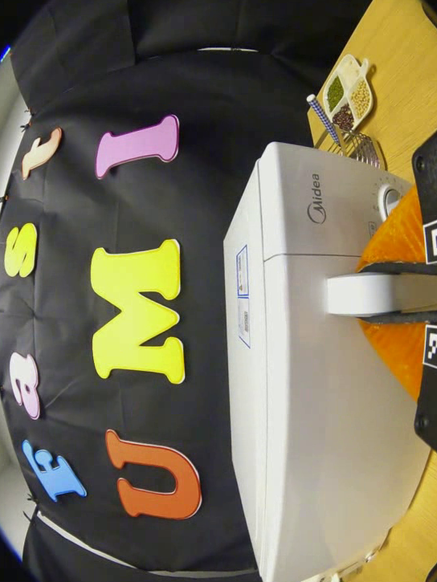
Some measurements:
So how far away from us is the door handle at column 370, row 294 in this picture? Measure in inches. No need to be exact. Roughly 4 in.
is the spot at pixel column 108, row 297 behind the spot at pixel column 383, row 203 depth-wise Yes.
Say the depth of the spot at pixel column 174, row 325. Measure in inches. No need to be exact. Roughly 23 in.
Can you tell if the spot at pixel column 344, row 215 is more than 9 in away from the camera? No.
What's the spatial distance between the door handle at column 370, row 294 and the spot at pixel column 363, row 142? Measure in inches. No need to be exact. Roughly 12 in.
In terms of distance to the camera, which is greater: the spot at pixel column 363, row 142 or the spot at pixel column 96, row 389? The spot at pixel column 96, row 389.
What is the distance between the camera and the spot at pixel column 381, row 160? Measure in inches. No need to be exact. Roughly 10 in.
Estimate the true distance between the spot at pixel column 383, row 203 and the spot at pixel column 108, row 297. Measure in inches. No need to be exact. Roughly 26 in.
